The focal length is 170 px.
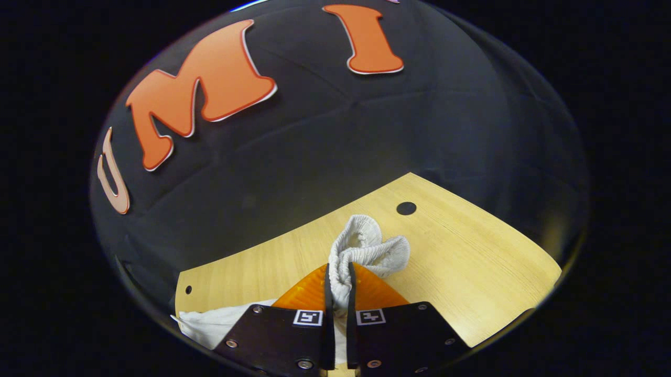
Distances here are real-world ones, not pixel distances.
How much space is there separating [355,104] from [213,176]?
0.38 metres

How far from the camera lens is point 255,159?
31.9cm

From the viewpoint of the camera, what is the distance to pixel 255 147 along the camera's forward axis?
307 mm

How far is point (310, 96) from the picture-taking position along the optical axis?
0.30 m

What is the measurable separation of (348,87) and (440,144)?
383mm

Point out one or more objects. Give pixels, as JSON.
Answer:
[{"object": "tabletop", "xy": [472, 272]}, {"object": "elastic waistband", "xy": [364, 248]}]

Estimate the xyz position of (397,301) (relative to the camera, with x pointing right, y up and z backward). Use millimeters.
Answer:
(33, -67, -68)

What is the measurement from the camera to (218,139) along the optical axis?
0.26m

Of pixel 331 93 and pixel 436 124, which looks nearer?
pixel 331 93

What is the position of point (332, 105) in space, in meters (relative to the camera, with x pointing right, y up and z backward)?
(-0.009, 0.222, -0.330)

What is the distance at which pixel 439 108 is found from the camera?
16.38 inches

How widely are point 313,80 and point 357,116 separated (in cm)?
14.6

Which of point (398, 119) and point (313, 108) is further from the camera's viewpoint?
point (398, 119)

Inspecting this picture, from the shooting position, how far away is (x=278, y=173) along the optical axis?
0.36 metres

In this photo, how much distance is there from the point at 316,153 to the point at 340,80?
0.21 metres

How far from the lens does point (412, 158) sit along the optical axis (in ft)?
1.72

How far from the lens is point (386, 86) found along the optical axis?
1.168ft

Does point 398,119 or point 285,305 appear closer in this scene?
point 285,305
